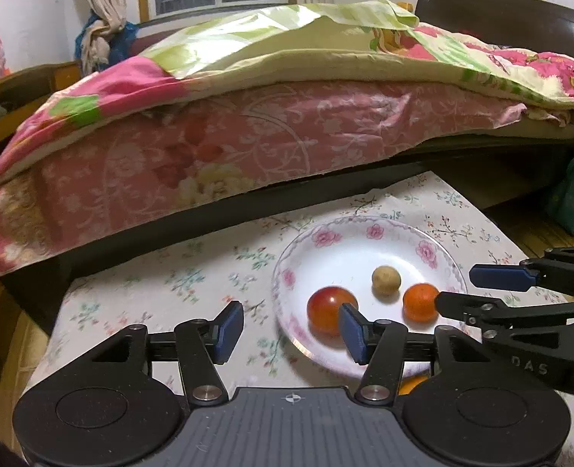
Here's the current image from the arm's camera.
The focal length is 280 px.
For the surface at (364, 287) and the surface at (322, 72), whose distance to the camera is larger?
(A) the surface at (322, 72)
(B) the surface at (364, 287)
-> A
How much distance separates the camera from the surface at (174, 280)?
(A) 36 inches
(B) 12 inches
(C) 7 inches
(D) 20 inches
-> B
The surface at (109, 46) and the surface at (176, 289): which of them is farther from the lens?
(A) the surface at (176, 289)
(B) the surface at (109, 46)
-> B
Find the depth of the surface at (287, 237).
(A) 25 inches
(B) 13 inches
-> B
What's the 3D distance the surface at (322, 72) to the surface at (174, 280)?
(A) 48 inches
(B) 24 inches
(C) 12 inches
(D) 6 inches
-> C
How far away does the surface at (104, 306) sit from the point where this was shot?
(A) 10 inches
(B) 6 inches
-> A
